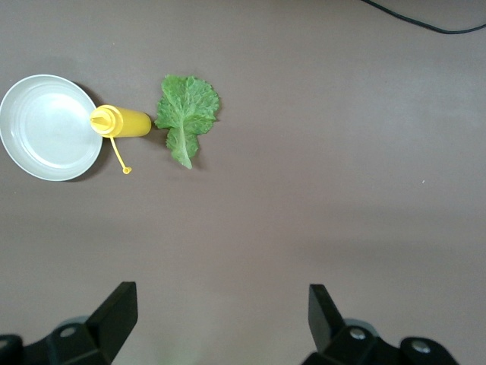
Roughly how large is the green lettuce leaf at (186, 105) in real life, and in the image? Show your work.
Actual span: about 13.7 cm
Edge pixels: (167, 144), (199, 79)
Apparent span = sqrt((199 - 167)^2 + (144 - 79)^2) = 72 px
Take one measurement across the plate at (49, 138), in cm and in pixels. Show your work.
Actual span: about 19.8 cm
Edge pixels: (51, 75), (51, 180)
Apparent span = 180 - 75 = 105 px
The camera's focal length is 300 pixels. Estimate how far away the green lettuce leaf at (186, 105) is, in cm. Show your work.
Depth = focal length * actual span / apparent span = 300 * 13.7 / 72 = 57.1 cm
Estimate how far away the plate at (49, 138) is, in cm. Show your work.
Depth = focal length * actual span / apparent span = 300 * 19.8 / 105 = 56.6 cm
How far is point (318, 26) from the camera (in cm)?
53.1
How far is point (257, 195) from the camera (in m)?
0.590
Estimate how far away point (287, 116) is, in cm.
56.1
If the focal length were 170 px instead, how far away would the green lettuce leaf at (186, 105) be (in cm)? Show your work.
Depth = focal length * actual span / apparent span = 170 * 13.7 / 72 = 32.3 cm
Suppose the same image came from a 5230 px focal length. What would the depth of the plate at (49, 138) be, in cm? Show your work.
Depth = focal length * actual span / apparent span = 5230 * 19.8 / 105 = 986.2 cm
